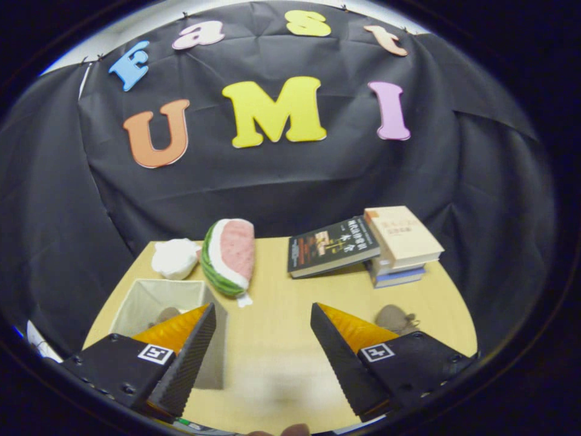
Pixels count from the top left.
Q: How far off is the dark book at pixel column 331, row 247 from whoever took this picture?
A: About 544 mm.
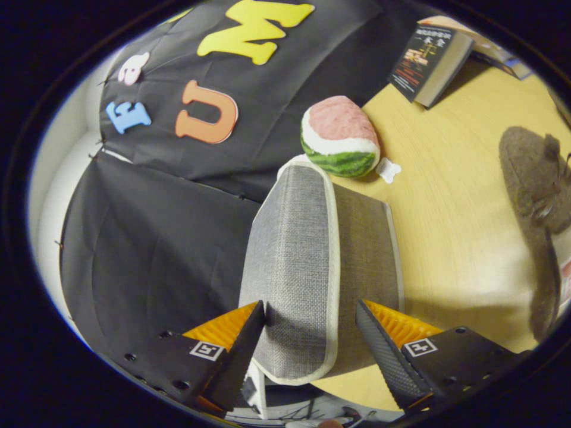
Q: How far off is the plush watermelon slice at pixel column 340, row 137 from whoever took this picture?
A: About 294 mm.
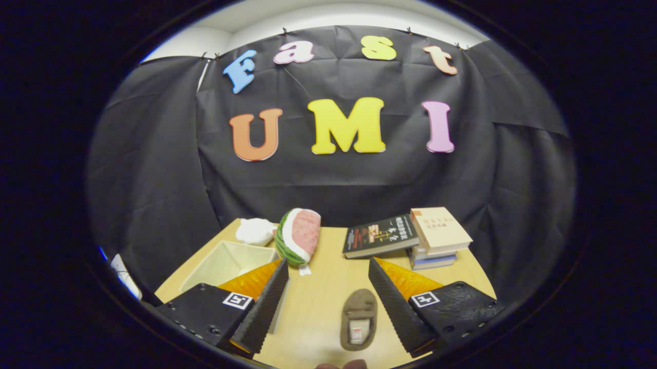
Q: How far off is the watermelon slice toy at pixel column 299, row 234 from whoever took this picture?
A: About 514 mm.
